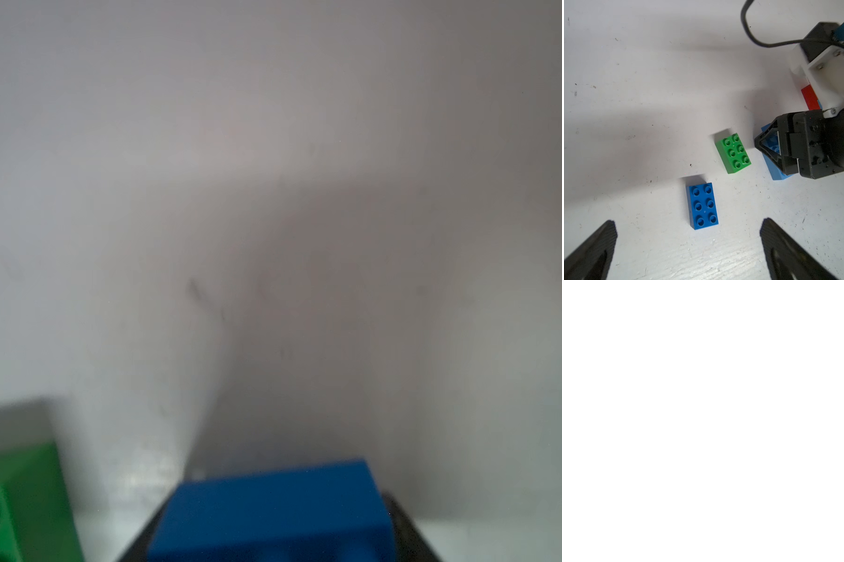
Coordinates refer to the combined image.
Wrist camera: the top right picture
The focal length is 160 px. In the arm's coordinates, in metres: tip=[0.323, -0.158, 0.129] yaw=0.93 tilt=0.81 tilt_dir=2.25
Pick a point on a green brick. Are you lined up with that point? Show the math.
Green brick: at (733, 153)
Spot straight below the gripper: (663, 207)
Error right in the picture ≈ 0.095 m
Error up in the picture ≈ 0.067 m
Picture right, in the arm's axes = (cos(yaw), sin(yaw)) = (cos(0.93), sin(0.93)) = (0.598, 0.802)
Picture up, in the arm's axes = (-sin(yaw), cos(yaw)) = (-0.802, 0.598)
Move = error right · picture right + error up · picture up = 0.095 · (0.598, 0.802) + 0.067 · (-0.802, 0.598) = (0.003, 0.116) m
New position = tip + move = (0.323, -0.158) + (0.003, 0.116) = (0.326, -0.042) m
Distance to move = √(0.003² + 0.116²) = 0.116 m
Lined up (within 0.02 m)? 0.116 ≥ 0.02, so no
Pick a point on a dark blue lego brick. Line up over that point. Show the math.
Dark blue lego brick: at (703, 206)
Spot straight below the gripper: (663, 207)
Error right in the picture ≈ 0.046 m
Error up in the picture ≈ 0.002 m
Picture right, in the arm's axes = (cos(yaw), sin(yaw)) = (cos(0.93), sin(0.93)) = (0.598, 0.802)
Picture up, in the arm's axes = (-sin(yaw), cos(yaw)) = (-0.802, 0.598)
Move = error right · picture right + error up · picture up = 0.046 · (0.598, 0.802) + 0.002 · (-0.802, 0.598) = (0.026, 0.038) m
New position = tip + move = (0.323, -0.158) + (0.026, 0.038) = (0.349, -0.120) m
Distance to move = √(0.026² + 0.038²) = 0.046 m
Already lined up (within 0.02 m)? 0.046 ≥ 0.02, so no
